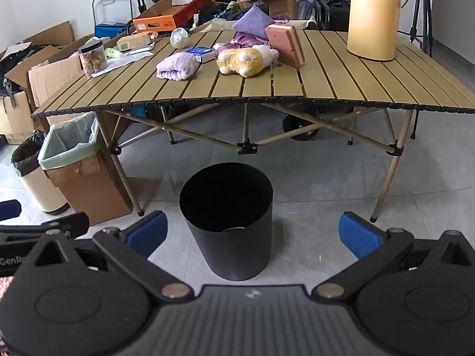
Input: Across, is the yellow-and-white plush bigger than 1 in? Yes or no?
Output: Yes
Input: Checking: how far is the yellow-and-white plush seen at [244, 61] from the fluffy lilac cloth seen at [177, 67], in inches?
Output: Approximately 5.8 in
